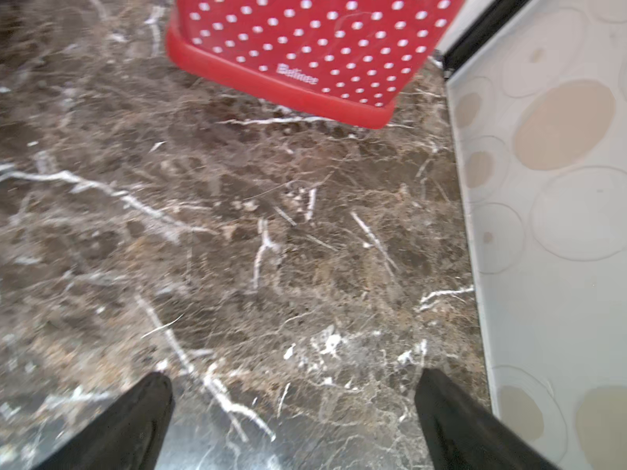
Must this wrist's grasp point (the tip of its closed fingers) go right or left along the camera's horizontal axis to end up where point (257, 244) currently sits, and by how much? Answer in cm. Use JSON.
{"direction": "left", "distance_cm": 5.4}

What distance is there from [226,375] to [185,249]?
117 mm

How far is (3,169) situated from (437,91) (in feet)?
1.814

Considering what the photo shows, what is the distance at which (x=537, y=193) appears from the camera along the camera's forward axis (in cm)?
38.0

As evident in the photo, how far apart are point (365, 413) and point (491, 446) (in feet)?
0.796

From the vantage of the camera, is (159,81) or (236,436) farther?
(159,81)

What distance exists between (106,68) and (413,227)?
39.3 cm

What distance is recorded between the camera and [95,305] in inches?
8.29

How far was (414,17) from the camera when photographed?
0.233 metres

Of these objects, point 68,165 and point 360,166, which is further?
point 360,166

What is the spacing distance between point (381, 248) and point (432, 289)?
0.082 metres

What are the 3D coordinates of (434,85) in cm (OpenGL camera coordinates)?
(19.7, 22.9, -44.7)

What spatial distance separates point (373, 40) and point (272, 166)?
15.1cm

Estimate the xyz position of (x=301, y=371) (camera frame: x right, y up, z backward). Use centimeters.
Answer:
(-1.3, -12.5, -26.1)

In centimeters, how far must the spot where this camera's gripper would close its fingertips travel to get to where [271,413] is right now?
18.3

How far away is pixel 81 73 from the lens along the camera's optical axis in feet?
0.819

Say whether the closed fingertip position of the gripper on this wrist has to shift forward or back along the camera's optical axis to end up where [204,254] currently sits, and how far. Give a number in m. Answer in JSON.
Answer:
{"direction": "forward", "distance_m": 0.158}

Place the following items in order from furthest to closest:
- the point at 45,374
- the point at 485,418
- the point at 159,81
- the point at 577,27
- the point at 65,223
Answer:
1. the point at 577,27
2. the point at 159,81
3. the point at 65,223
4. the point at 45,374
5. the point at 485,418

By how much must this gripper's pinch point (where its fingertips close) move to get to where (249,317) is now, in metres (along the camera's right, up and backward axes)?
(-0.057, -0.025, -0.159)

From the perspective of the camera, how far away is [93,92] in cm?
25.0

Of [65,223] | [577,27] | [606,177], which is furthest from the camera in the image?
[577,27]

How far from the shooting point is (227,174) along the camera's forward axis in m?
0.282

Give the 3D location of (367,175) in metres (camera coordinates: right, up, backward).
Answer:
(0.069, 0.073, -0.350)

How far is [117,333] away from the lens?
0.212m

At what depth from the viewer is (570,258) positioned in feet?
1.116

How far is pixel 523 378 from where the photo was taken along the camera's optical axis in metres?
0.369

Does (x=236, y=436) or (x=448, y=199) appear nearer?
(x=236, y=436)
